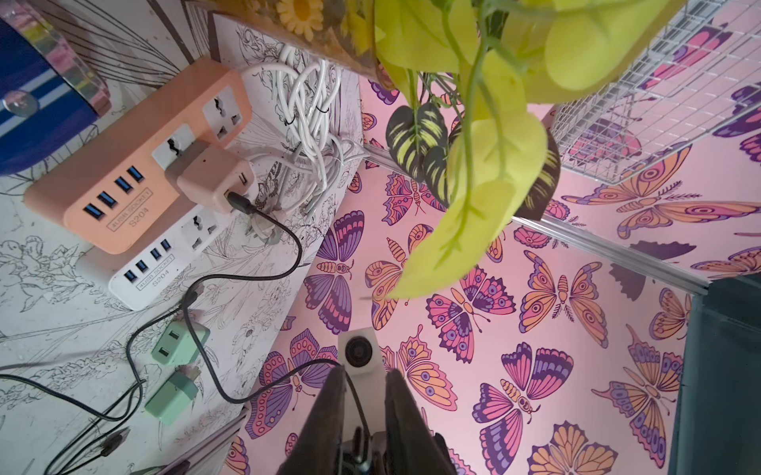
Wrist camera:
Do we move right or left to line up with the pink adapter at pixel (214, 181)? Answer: Left
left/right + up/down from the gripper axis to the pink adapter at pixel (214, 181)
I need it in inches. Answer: Left 4.3 inches, then up 1.3 inches
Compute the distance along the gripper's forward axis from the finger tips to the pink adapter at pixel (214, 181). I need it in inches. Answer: ~4.9 inches
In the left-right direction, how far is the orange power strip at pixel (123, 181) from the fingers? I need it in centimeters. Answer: Left 16.1 centimeters
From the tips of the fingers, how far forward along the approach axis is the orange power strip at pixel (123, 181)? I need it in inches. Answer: ~4.3 inches
